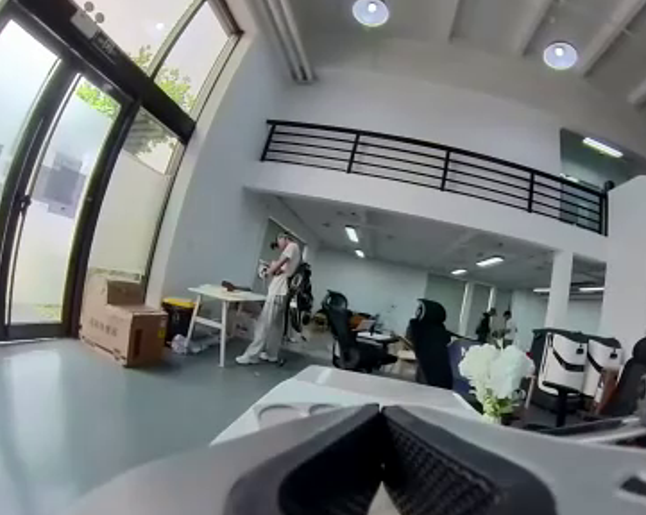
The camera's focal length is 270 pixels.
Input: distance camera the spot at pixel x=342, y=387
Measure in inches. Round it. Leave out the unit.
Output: 32
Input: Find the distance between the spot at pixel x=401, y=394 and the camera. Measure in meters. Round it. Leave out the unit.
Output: 0.81
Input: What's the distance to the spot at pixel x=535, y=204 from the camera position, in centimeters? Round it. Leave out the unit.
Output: 353
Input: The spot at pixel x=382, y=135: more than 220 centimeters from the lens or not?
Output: yes
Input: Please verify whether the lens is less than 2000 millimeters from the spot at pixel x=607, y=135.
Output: no
